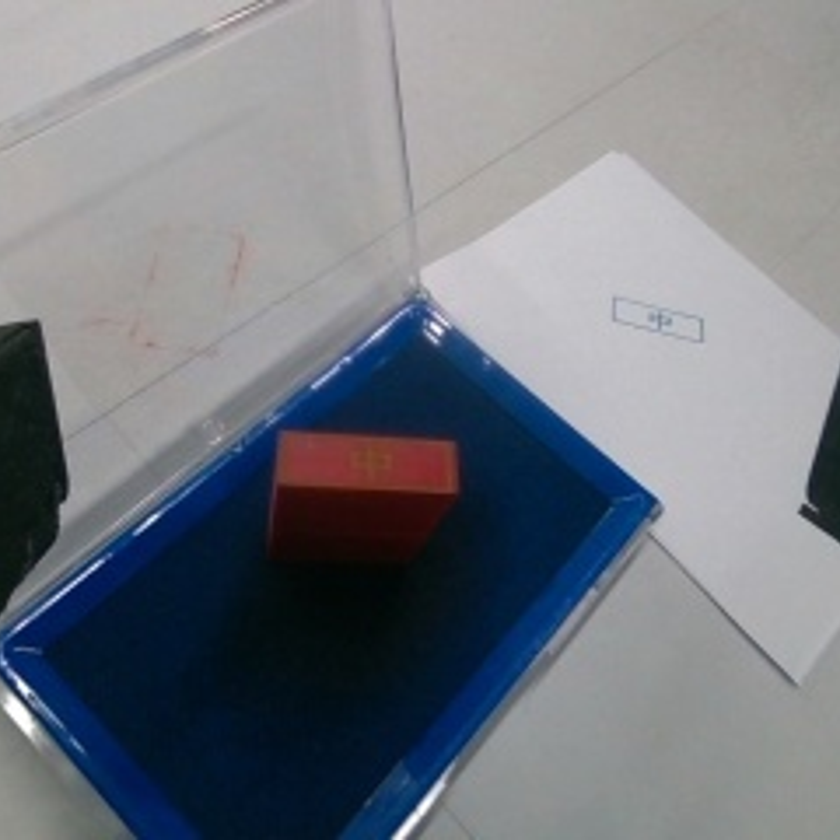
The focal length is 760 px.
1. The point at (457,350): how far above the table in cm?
1.6cm.
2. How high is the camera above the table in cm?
17.6cm.
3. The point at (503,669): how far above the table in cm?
1.5cm.
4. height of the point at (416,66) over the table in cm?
0.0cm.
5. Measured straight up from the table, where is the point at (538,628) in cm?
1.5cm.
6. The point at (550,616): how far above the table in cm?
1.5cm.
